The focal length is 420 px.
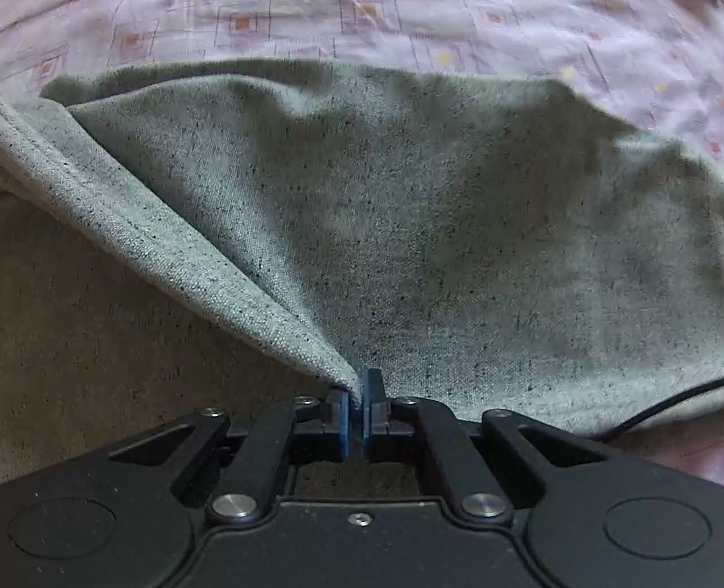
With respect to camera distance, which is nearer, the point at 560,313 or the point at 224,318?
the point at 224,318

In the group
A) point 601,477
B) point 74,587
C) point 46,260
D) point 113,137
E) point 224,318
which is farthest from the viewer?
point 46,260

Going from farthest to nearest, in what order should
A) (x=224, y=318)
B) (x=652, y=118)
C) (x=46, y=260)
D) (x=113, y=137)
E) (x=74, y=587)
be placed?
(x=652, y=118) → (x=46, y=260) → (x=113, y=137) → (x=224, y=318) → (x=74, y=587)

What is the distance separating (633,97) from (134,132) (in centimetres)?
28.7

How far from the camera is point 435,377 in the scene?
0.163 metres

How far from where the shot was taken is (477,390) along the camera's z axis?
0.532 ft

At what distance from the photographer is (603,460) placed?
0.072m

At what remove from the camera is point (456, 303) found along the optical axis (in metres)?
0.168

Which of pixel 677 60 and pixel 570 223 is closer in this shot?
pixel 570 223

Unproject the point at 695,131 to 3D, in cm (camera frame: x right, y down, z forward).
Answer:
(23.0, -11.0, 20.9)

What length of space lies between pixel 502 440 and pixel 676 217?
0.173m

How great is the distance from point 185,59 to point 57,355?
18.5 cm

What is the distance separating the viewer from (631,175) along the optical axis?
0.569 ft

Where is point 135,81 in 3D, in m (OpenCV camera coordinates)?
(-0.119, -0.111, 0.180)

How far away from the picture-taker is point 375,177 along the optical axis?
0.562ft

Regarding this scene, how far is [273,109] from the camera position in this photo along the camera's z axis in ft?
0.566

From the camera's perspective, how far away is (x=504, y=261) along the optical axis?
169 mm

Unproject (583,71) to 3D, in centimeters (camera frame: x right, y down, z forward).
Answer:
(13.9, -13.9, 21.4)

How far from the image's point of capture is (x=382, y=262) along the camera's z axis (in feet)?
0.552

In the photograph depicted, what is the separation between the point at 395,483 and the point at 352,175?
0.124 metres

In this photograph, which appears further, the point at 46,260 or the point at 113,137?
the point at 46,260

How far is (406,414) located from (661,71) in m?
0.302

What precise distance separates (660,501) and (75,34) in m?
0.395
